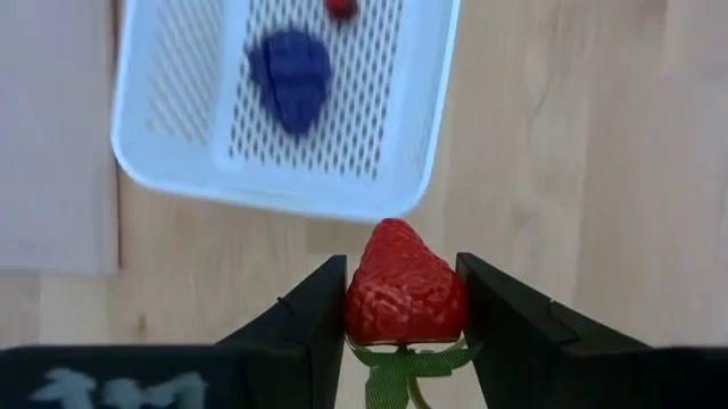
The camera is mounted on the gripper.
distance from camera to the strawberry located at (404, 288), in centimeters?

8.8 cm

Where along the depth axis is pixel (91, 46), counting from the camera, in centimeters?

25.4 cm

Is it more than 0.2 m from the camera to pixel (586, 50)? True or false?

true

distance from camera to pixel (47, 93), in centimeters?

25.7 cm

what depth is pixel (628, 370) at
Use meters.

0.043 m

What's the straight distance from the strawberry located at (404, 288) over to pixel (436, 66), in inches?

5.4 in

